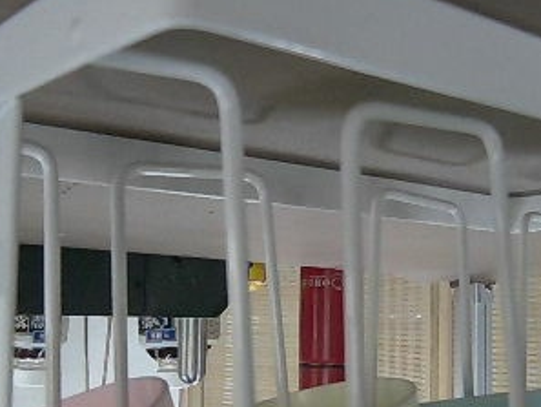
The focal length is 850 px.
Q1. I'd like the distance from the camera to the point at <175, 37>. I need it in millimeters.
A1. The depth is 151 mm.

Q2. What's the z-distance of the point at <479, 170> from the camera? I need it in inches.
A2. Estimated at 10.9 in.

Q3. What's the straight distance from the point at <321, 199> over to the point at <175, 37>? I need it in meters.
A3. About 0.131 m.

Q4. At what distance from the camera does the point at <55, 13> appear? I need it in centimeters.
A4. Approximately 13.2 cm.

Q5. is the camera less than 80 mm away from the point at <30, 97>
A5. No

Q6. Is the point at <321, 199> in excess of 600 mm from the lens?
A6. No

